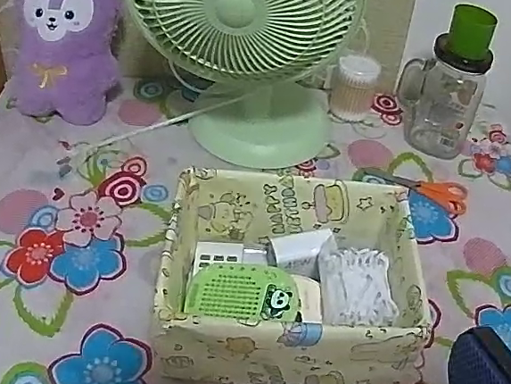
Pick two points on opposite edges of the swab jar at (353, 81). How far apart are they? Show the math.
True span ≈ 8.7 cm
Endpoints: (346, 120), (359, 55)
Span in the image = √((359 − 346)² + (120 − 55)²) = 66 px
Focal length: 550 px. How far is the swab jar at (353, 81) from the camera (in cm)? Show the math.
Depth = focal length × true span ÷ span in the image = 550 × 8.7 ÷ 66 = 72.5 cm
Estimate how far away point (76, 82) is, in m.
0.630
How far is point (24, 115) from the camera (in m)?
0.676
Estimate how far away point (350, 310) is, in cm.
40.7
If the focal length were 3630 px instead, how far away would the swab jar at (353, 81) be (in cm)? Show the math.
Depth = focal length × true span ÷ span in the image = 3630 × 8.7 ÷ 66 = 478.5 cm
